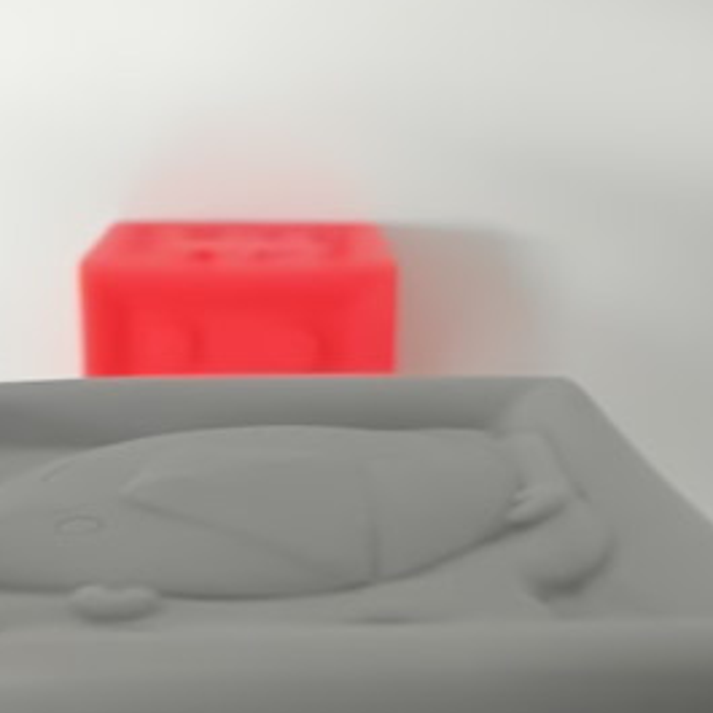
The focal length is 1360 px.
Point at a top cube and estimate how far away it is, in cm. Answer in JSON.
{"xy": [184, 297], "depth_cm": 22.9}
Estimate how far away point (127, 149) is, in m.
0.27
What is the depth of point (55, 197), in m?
0.27
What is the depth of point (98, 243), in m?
0.25
